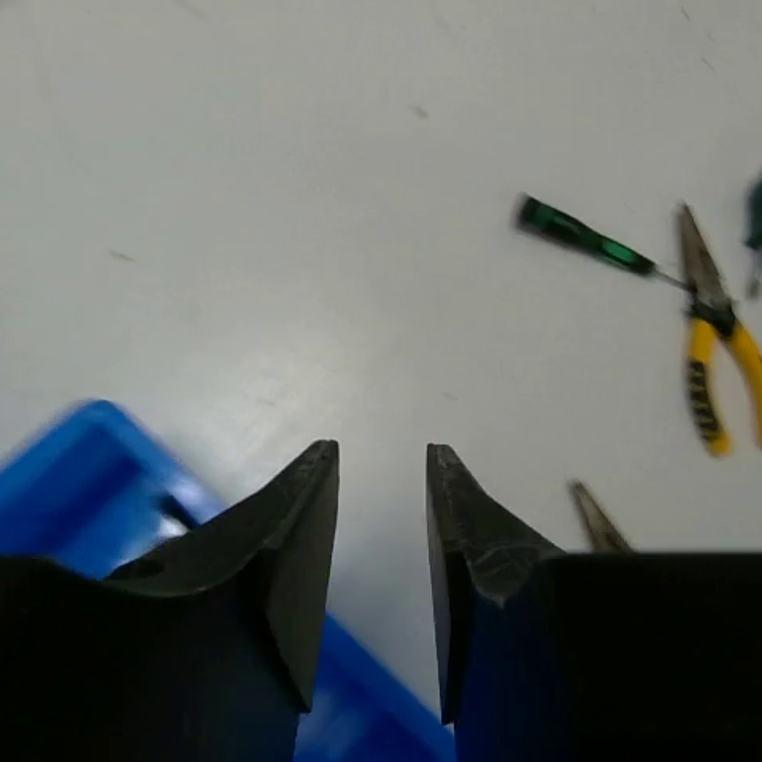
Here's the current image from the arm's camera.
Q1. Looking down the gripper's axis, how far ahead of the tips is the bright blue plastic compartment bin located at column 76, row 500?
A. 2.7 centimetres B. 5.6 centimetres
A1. B.

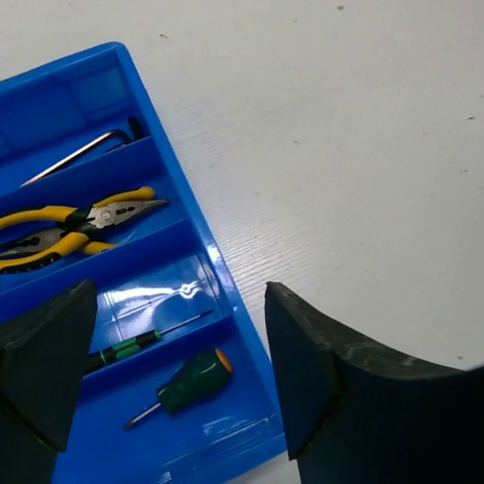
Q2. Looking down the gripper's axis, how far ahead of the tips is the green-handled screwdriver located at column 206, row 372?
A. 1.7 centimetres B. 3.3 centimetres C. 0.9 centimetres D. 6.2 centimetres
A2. B.

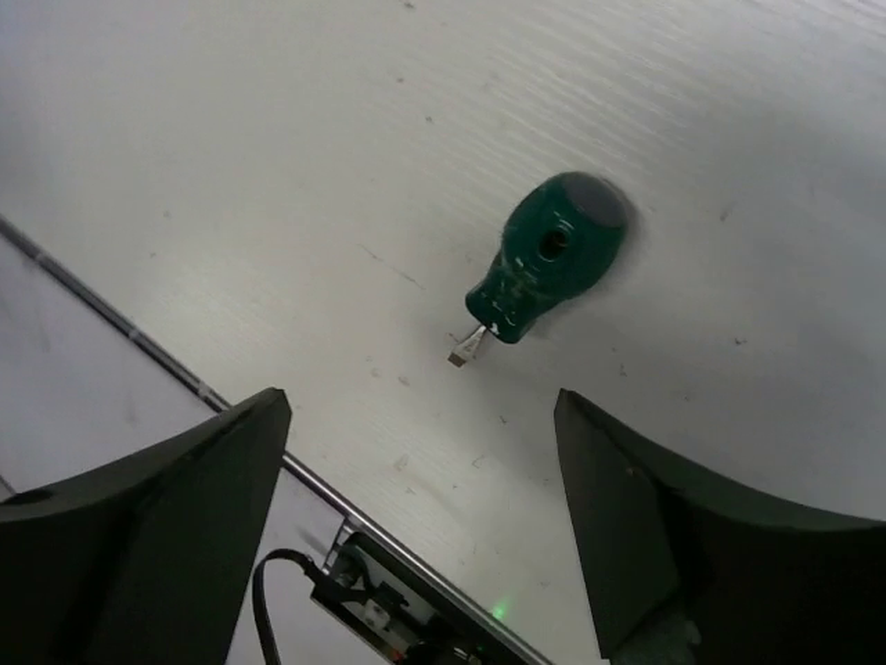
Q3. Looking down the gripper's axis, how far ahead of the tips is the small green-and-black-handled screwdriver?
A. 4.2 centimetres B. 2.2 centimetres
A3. A.

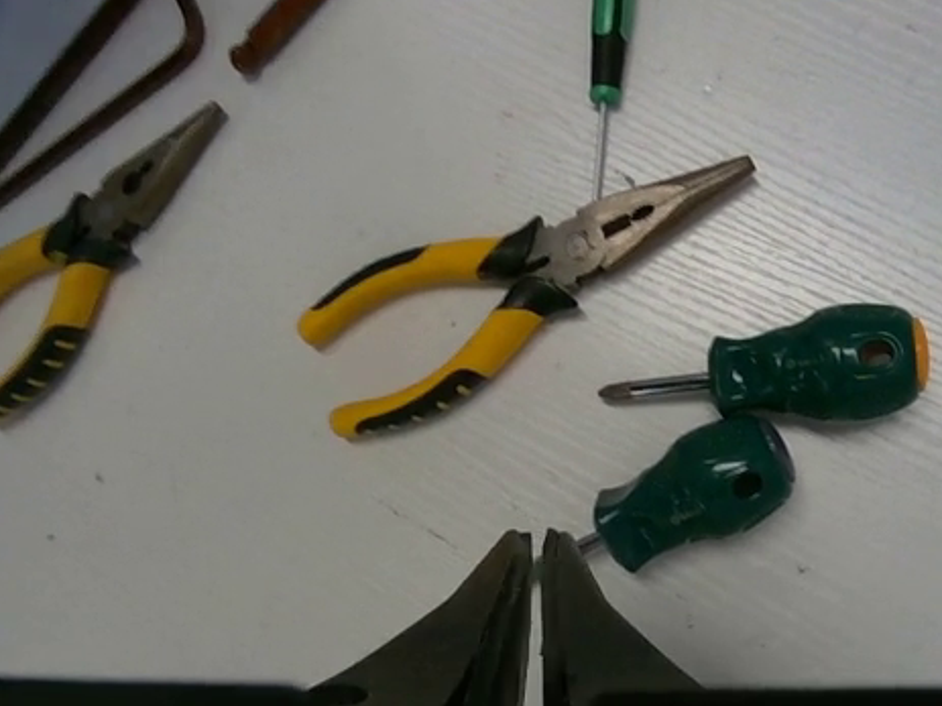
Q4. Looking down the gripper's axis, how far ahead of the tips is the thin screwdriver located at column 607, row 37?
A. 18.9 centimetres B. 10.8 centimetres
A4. A.

